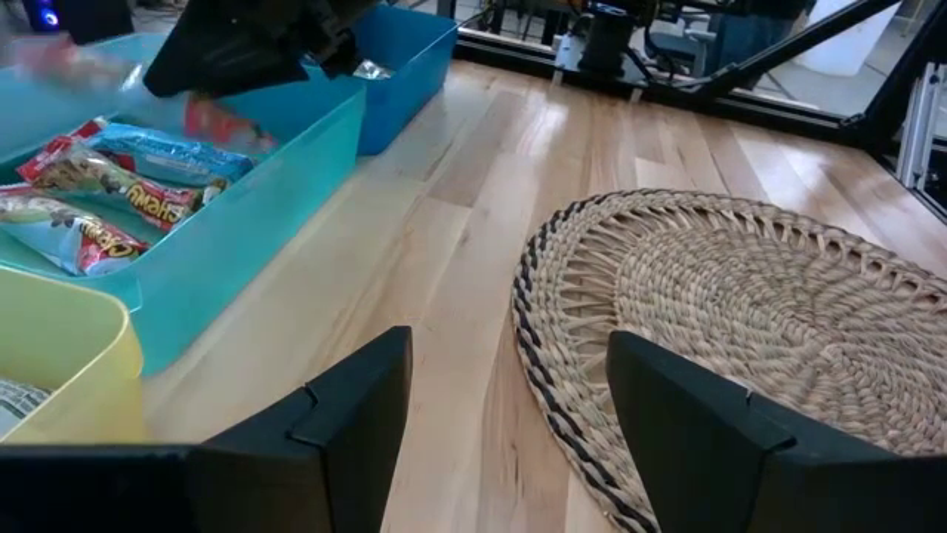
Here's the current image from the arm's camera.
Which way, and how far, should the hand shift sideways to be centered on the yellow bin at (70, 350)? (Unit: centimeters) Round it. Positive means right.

-16

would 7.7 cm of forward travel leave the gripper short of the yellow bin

No

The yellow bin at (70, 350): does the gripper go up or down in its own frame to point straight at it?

down

